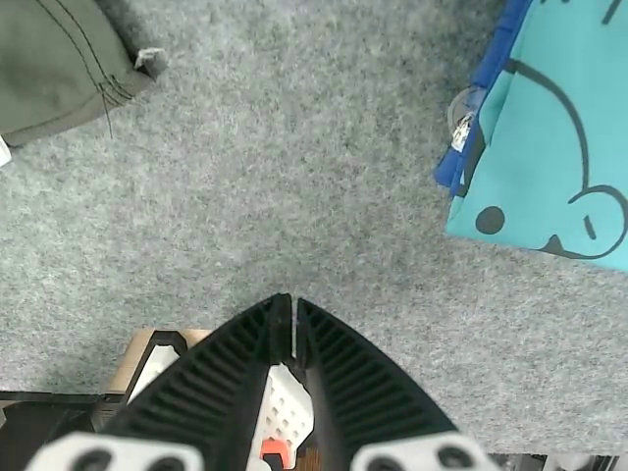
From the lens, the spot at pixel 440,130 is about 18 centimetres away.
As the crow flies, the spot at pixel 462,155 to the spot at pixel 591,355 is 15 centimetres.
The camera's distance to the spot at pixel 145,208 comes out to 21 centimetres.
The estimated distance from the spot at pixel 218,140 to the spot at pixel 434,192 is 10 centimetres.
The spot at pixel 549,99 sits 14 centimetres from the camera.
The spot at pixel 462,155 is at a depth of 17 centimetres.
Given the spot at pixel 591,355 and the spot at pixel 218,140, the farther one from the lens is the spot at pixel 591,355.
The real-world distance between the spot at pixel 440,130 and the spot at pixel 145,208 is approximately 14 centimetres.
